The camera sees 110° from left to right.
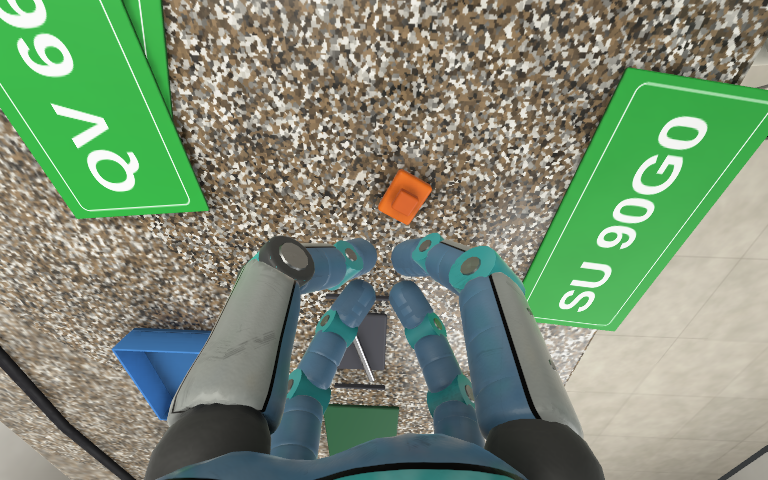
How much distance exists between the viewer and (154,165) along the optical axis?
281mm

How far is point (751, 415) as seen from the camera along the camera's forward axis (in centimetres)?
177.4

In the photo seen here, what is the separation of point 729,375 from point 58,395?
2870 millimetres

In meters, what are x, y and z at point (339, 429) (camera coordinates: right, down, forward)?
(-0.086, 0.368, 0.529)

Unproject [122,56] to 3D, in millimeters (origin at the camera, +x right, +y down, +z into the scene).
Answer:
(-226, -158, 235)

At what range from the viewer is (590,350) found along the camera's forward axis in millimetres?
1511

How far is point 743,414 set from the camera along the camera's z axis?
1770mm

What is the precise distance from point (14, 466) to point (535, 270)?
9.077ft

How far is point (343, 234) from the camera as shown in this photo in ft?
1.066

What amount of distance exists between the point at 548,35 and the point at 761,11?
164 millimetres

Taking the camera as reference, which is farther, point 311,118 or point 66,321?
point 66,321

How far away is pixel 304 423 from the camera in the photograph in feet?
0.289

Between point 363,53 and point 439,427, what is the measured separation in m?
0.270

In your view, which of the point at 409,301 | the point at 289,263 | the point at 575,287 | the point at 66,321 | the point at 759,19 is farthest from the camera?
the point at 66,321

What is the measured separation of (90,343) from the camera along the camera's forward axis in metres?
0.432

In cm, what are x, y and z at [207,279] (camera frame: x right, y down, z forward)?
(-23.5, 5.3, 36.3)

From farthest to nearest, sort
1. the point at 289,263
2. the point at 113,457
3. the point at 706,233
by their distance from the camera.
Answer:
1. the point at 706,233
2. the point at 113,457
3. the point at 289,263

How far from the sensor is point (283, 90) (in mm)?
252

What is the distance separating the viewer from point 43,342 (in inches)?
17.09

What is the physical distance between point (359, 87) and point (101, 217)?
329 mm

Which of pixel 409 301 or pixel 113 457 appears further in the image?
pixel 113 457

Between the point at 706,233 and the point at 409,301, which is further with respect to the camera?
the point at 706,233

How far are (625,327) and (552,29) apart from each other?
5.751ft
